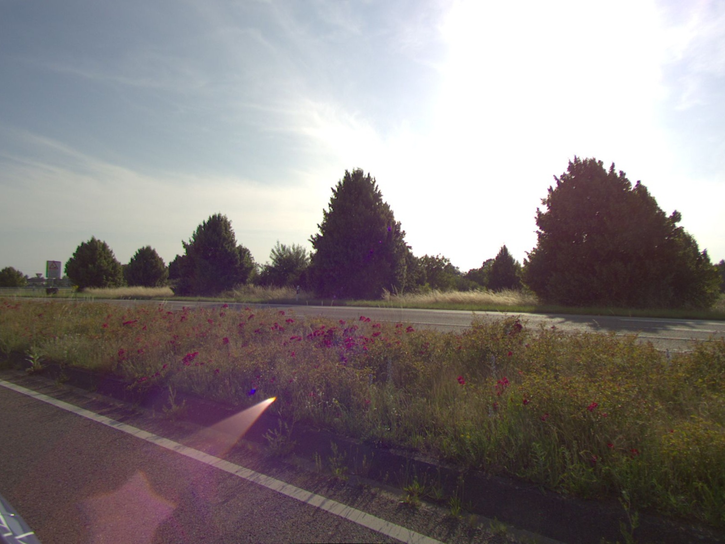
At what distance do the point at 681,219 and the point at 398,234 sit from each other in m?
16.4

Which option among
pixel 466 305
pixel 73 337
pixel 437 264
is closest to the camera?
pixel 73 337

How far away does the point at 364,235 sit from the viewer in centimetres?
3116

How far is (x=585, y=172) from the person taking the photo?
2501cm

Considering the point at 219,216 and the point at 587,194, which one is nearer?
the point at 587,194

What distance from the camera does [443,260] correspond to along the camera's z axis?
7203 cm

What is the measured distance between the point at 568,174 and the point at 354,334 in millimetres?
21985

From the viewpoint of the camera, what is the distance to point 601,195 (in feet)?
76.5

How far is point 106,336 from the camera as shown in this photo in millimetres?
7941

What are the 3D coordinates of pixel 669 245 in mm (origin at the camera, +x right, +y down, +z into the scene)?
(15607, -1330, 23627)

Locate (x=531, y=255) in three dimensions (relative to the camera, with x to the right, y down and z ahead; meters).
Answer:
(9.31, -0.92, 25.40)

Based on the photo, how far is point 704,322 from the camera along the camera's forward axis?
12.9 meters

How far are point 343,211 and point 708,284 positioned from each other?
20.8m

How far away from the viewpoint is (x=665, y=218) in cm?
2261

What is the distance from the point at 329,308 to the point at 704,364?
1696 centimetres

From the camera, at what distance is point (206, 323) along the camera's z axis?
8.21 meters

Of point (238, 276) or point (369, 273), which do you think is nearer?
point (369, 273)

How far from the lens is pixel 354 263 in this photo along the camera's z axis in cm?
3064

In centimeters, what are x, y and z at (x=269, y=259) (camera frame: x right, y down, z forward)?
(-1261, -164, 6081)

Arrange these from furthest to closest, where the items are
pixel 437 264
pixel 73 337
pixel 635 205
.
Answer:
pixel 437 264
pixel 635 205
pixel 73 337

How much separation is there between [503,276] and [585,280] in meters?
22.7

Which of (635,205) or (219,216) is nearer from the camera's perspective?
(635,205)

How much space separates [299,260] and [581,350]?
56.2 meters
